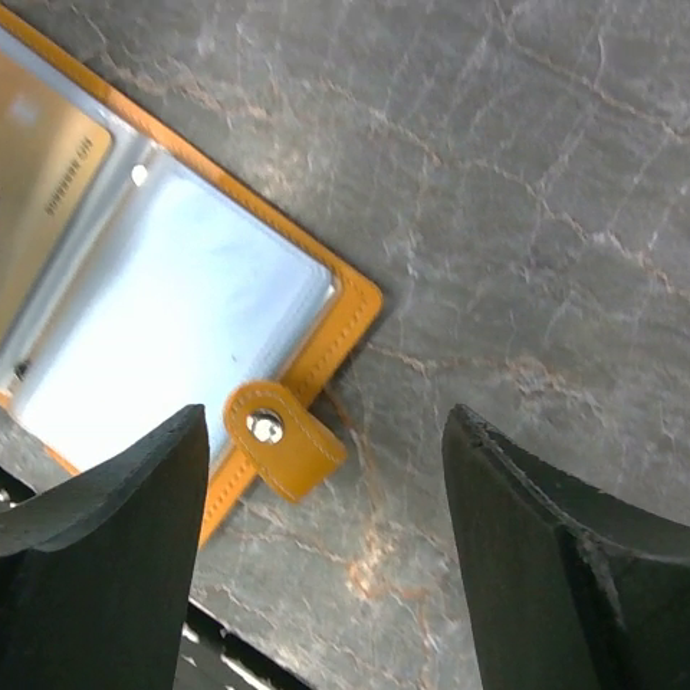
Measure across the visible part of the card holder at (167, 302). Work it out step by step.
Physical span ≈ 10.2 cm
Edge pixels: (4, 406), (197, 150)
Span in pixels = √((197 − 4)² + (406 − 150)²) = 321 px
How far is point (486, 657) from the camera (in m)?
0.108
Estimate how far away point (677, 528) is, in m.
0.079
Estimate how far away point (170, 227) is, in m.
0.175
